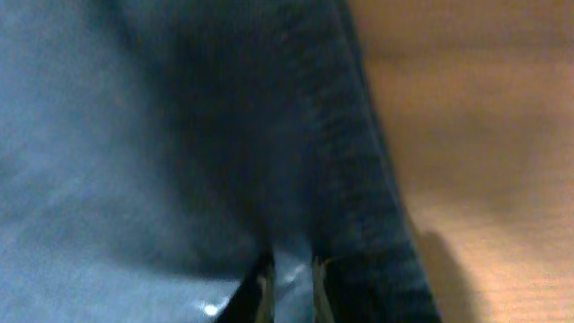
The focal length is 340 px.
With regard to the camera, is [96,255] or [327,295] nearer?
[327,295]

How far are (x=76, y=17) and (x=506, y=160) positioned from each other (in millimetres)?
116

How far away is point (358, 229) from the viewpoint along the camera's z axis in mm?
92

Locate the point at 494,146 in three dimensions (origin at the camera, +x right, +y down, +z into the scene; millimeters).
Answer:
(54, -4, 86)

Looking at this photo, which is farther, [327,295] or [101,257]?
[101,257]

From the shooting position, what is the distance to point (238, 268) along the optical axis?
0.097 m

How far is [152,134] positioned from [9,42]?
4.2cm

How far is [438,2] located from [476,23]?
0.011 m

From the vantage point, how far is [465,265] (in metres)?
0.097

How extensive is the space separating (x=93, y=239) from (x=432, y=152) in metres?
0.099

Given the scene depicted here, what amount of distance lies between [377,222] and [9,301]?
11.7 centimetres

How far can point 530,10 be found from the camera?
0.251ft

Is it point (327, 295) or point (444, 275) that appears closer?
point (327, 295)

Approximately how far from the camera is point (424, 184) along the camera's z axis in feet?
0.297

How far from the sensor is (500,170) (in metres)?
0.088

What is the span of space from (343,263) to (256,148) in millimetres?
41

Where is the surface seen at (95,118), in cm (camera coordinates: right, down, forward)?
(-5.1, -1.2, 8.9)

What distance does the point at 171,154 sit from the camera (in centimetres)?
9.0

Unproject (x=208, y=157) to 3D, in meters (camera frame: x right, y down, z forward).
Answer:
(-0.021, -0.001, 0.090)

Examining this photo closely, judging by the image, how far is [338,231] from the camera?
0.304 feet

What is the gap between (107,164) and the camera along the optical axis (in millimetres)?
92
